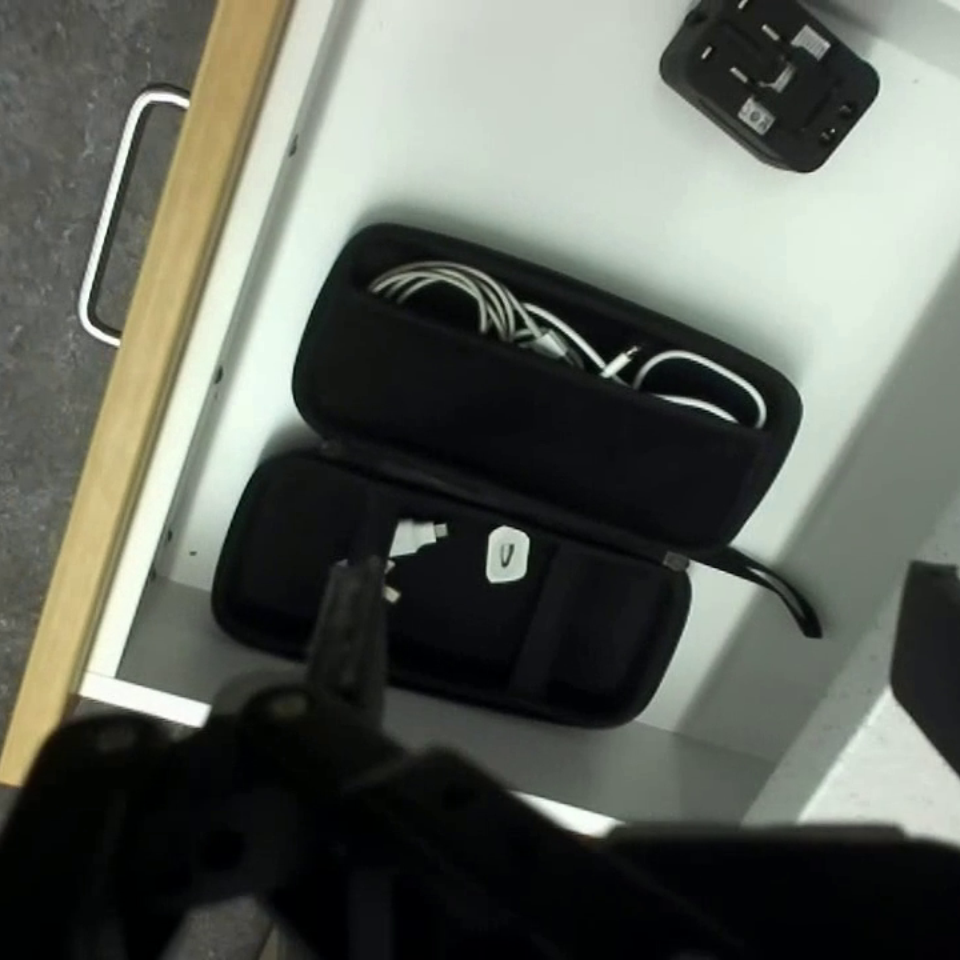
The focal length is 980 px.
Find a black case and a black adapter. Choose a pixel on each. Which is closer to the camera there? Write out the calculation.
Black case: pixel (483, 438), depth ≈ 47.0 cm
Black adapter: pixel (756, 64), depth ≈ 40.6 cm
Depths: 40.6 < 47.0
Answer: black adapter
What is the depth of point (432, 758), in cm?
9.9
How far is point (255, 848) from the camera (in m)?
0.116
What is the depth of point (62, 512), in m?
1.243
